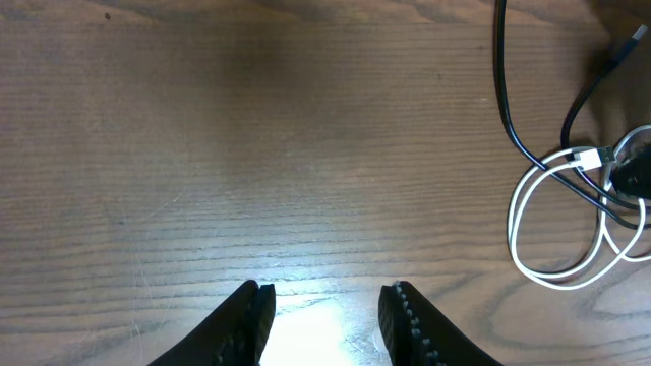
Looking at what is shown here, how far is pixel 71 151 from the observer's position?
0.187m

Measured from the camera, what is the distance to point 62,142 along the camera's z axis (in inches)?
7.29

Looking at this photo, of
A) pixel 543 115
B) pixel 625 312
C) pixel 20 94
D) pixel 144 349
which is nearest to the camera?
pixel 20 94

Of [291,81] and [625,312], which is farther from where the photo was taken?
[625,312]

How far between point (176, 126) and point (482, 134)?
20.7 centimetres

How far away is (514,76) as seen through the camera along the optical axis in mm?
241

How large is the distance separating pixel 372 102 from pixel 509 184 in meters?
0.122

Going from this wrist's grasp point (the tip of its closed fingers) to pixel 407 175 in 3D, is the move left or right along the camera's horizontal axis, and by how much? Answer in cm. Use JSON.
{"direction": "right", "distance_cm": 5.6}

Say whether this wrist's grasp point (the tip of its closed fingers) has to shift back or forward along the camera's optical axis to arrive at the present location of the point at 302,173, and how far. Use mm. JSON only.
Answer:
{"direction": "forward", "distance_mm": 119}

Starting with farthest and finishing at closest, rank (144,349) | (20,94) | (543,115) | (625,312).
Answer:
(625,312) > (543,115) > (144,349) > (20,94)

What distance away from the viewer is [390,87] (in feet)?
0.728

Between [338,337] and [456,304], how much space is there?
9.2 centimetres

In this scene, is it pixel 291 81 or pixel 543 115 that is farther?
pixel 543 115

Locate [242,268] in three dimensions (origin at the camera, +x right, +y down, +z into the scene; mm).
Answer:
(-55, 55, 212)

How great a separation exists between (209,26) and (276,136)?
76 mm

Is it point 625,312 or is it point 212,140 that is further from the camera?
point 625,312

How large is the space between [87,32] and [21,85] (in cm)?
4.6

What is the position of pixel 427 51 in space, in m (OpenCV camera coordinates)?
(0.068, -0.091, 0.225)

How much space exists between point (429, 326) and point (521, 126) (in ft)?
0.750

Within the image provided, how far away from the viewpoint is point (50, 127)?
0.183 m

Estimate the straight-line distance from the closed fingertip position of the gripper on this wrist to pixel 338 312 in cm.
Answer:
14.3

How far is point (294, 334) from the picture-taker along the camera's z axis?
0.222 meters

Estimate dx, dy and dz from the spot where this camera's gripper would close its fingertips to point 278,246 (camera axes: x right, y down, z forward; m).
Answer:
(-0.031, 0.007, 0.120)

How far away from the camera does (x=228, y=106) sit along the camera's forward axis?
202mm

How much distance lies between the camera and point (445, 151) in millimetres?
234

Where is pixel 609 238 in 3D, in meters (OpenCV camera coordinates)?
(0.233, 0.045, 0.270)

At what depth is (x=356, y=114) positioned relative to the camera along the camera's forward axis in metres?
0.219
